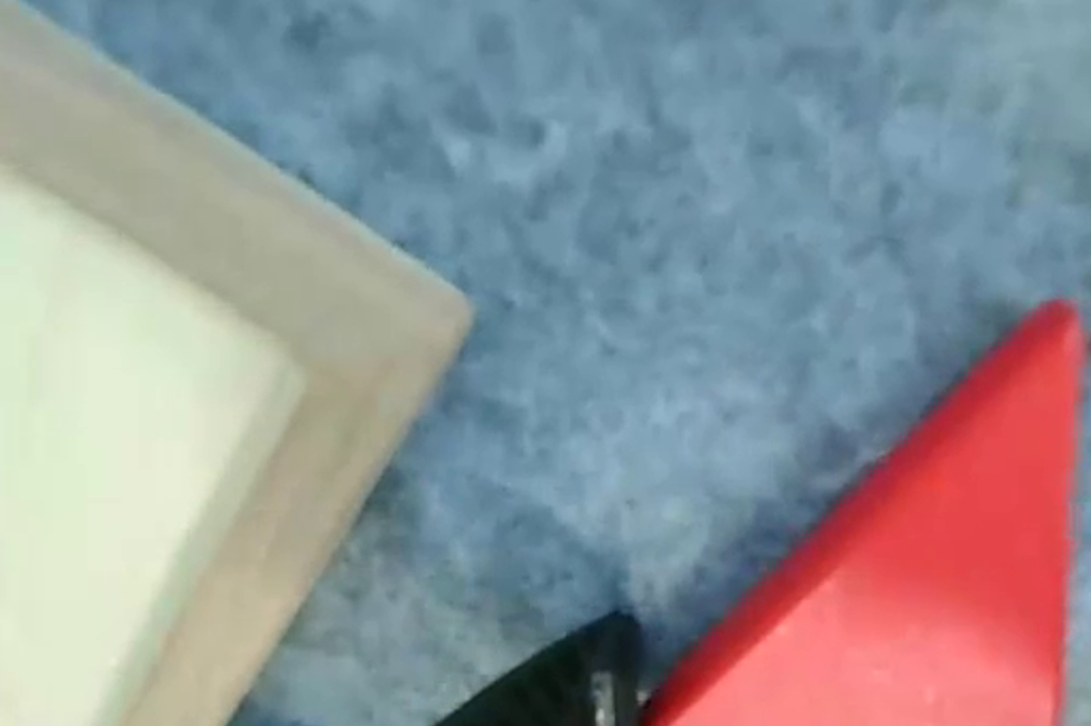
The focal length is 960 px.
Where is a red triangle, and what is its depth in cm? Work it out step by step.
Pixel: (865, 714)
Endpoints: (722, 622), (1061, 643)
Span in the image = sqrt((1061 - 722)^2 + (643 - 622)^2) = 340 px
Real span ≈ 3.5 cm
Distance = focal length * real span / span in the image = 960 * 3.5 / 340 = 9.9 cm
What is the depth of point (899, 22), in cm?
8.1
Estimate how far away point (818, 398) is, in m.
0.097
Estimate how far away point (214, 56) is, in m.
0.085
